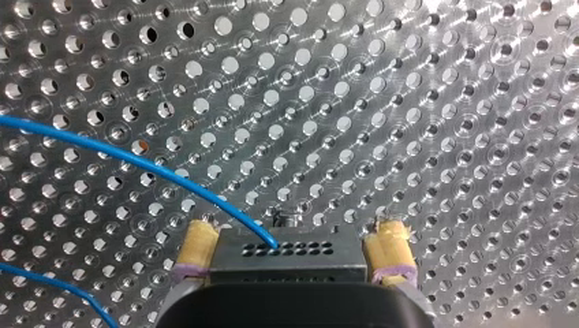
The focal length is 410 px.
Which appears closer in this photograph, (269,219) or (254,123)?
(254,123)

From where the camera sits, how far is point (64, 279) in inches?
10.62

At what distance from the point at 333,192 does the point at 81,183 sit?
0.502 feet

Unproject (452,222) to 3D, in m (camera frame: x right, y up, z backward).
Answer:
(0.103, -0.030, -0.262)

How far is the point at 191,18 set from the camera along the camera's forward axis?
0.216 meters

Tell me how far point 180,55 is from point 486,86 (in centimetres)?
17.0

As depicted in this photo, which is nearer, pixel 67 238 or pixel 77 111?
pixel 77 111

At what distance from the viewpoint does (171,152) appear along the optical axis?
9.49 inches

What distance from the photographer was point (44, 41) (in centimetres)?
21.8

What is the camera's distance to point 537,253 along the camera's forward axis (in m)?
0.272

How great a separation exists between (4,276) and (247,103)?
0.649 ft

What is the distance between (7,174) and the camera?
24.3 centimetres

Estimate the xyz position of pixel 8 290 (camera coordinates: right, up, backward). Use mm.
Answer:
(-187, -76, -272)

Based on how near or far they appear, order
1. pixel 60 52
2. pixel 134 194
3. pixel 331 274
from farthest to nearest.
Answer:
pixel 134 194 → pixel 60 52 → pixel 331 274

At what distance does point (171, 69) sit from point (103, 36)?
0.038m

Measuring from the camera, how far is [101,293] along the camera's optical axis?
27.5 cm

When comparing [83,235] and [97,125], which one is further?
[83,235]

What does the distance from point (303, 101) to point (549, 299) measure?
220 mm

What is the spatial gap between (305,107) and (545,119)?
140 millimetres

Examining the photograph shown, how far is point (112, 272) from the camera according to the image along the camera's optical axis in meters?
0.269

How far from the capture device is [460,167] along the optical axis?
0.249 meters

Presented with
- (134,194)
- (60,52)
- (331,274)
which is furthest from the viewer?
(134,194)

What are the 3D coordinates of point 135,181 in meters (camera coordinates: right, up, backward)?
(-0.093, -0.003, -0.247)
